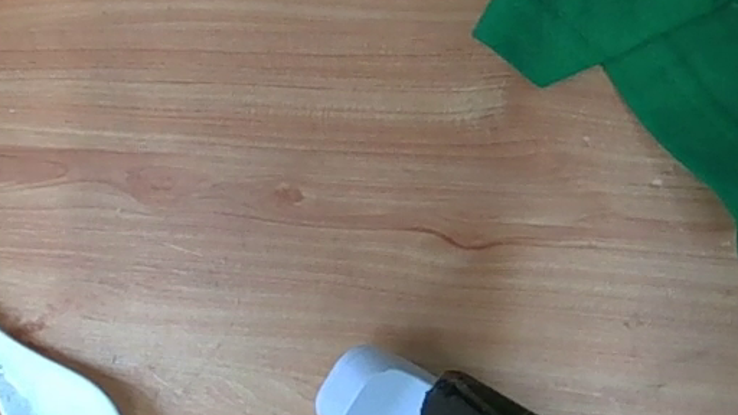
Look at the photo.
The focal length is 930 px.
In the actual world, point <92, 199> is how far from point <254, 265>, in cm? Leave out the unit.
6.4

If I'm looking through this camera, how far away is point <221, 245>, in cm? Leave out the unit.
31.9

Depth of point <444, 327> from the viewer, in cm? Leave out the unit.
31.1

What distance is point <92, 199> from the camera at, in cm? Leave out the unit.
32.4

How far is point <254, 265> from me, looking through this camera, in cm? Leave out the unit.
31.8

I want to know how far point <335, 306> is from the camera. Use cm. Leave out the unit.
31.4

